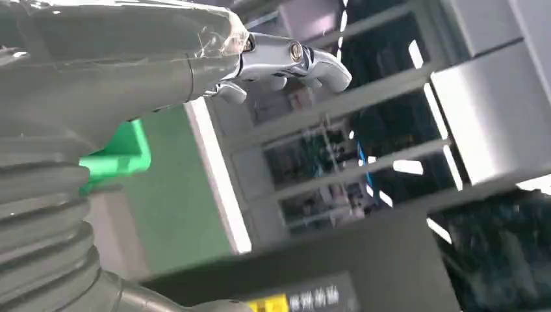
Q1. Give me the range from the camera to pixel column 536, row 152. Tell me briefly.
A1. About 1.86 meters from the camera.

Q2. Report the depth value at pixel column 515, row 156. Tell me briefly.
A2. Approximately 1.90 meters.

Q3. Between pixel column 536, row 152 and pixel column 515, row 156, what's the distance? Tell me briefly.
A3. Straight line: 0.12 meters.

